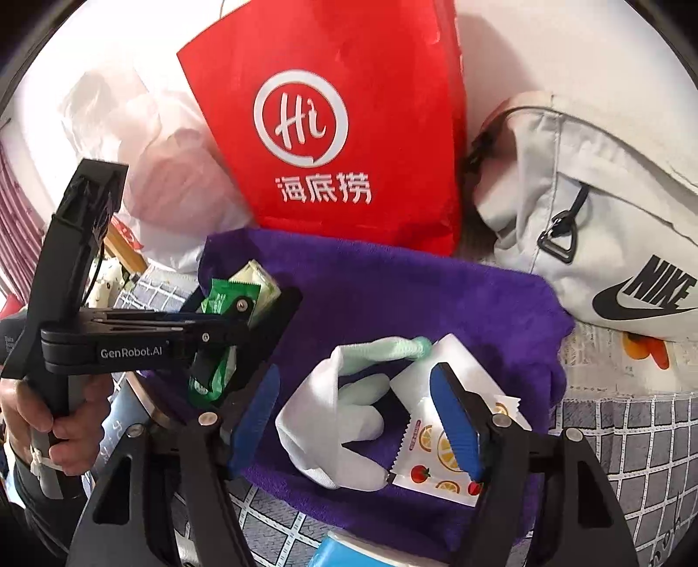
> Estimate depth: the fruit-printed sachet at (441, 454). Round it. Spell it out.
Twelve centimetres.
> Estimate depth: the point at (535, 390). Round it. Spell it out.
Fourteen centimetres.
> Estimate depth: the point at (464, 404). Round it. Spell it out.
Eight centimetres.
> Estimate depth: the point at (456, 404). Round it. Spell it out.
Eight centimetres.
